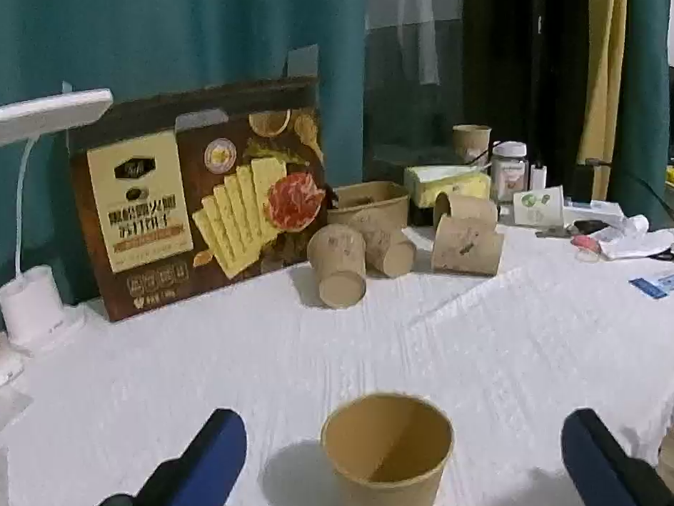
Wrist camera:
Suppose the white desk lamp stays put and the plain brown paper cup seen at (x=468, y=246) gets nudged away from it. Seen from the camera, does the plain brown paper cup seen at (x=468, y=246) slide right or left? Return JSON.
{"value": "right"}
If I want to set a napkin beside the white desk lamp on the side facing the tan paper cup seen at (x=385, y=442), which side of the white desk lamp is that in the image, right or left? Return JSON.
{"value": "right"}
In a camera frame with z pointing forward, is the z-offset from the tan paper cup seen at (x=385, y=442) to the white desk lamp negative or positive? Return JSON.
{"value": "positive"}
